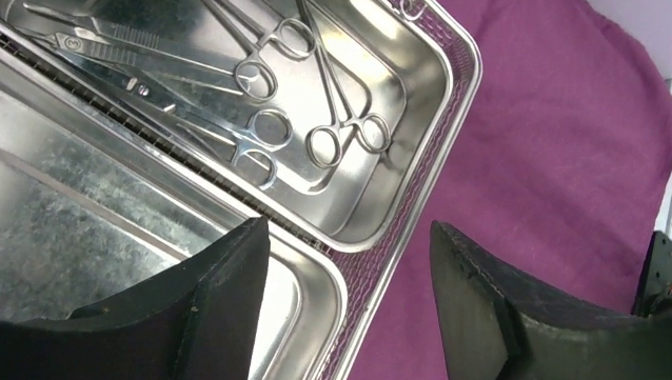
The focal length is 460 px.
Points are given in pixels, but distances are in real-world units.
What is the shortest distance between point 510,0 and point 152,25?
0.329 meters

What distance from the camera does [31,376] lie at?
46mm

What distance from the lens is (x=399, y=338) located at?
32.2cm

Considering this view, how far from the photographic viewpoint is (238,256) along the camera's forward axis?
0.366 ft

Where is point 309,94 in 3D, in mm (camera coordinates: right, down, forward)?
(-18, -65, 308)

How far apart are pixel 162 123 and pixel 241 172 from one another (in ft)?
0.172

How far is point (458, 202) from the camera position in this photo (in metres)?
0.362

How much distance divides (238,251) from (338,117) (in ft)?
0.706

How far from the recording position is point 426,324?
0.333 metres

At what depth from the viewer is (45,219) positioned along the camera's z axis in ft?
0.758

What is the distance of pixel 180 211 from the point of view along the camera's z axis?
0.853 feet

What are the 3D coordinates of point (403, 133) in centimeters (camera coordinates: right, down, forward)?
(5.0, -4.2, 33.1)

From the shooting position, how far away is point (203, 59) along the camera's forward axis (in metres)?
0.278

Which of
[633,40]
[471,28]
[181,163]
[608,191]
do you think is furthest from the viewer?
[633,40]

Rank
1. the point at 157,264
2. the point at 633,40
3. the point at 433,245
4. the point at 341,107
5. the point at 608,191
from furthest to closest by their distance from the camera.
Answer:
the point at 633,40 → the point at 608,191 → the point at 341,107 → the point at 157,264 → the point at 433,245

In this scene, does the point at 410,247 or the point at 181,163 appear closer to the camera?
the point at 181,163

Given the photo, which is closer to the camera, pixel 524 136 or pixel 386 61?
pixel 386 61

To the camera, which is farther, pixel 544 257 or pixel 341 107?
pixel 544 257

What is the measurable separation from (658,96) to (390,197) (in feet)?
1.426

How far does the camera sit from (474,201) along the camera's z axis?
0.370m

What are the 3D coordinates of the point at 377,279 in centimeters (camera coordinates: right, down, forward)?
(2.3, 4.9, 25.1)

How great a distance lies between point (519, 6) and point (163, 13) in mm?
332

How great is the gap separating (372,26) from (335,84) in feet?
0.157
